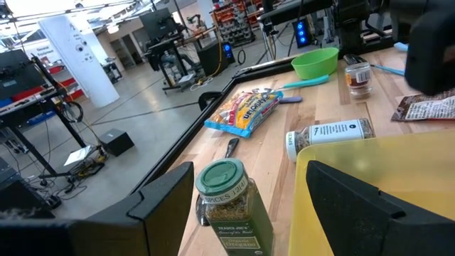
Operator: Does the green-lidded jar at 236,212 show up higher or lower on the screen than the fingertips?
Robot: Lower.
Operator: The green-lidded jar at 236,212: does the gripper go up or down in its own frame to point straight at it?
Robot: down
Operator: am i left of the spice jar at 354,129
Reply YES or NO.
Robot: YES.
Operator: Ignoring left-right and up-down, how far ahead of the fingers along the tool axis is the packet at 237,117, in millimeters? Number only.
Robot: 349
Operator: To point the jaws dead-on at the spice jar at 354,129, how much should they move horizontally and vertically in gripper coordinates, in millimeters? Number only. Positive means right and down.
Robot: (148, 42)
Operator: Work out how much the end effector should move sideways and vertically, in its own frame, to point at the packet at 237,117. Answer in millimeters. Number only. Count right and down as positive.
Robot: (5, 79)
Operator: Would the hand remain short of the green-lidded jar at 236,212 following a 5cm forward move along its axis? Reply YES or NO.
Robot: YES.
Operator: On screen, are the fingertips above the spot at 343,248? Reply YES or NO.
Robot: YES.
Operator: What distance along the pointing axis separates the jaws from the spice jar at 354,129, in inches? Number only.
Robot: 7.0
